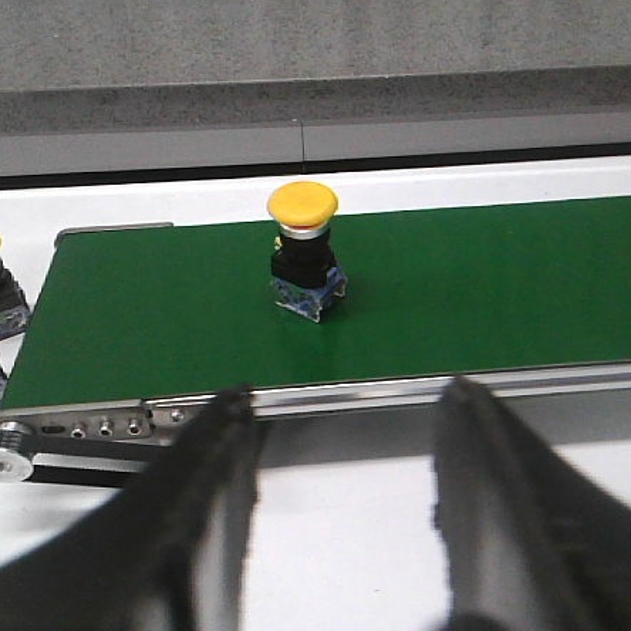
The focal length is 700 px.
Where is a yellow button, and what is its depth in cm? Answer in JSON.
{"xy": [303, 202], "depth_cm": 37.5}
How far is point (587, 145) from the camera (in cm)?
65.8
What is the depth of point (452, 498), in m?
0.113
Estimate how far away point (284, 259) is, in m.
0.392
